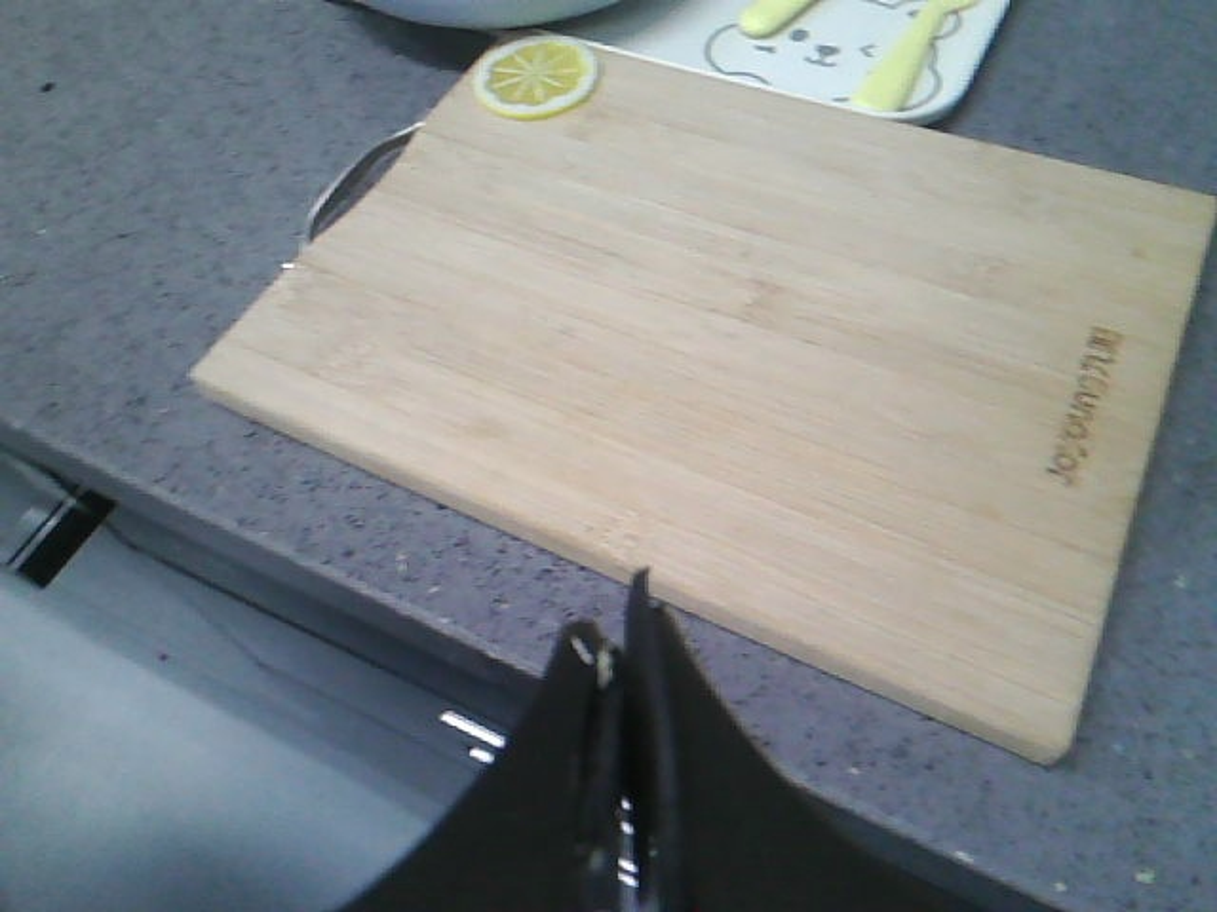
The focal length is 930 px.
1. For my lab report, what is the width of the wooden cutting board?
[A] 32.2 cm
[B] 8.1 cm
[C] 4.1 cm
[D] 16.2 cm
A
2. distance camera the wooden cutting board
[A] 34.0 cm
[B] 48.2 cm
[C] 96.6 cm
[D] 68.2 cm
A
